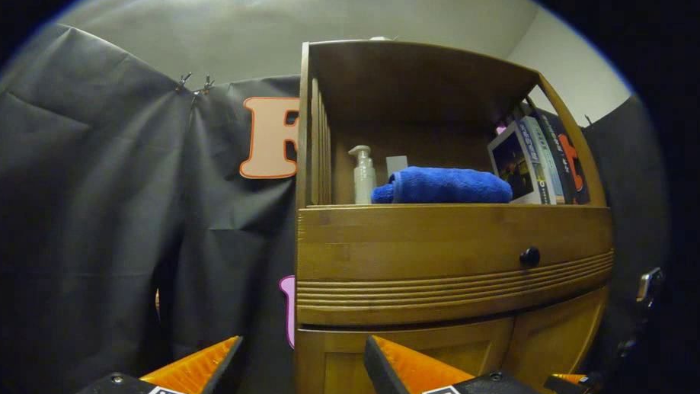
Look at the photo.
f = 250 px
depth from camera for the point at column 253, row 237
[millimeters] Roughly is fine. about 572 mm
Check which of the point at column 276, row 332 and the point at column 328, row 229 is farther from the camera. the point at column 276, row 332
What depth would a depth sensor at the camera report for the point at column 381, row 355? [millimeters] Roughly is fine. about 108 mm
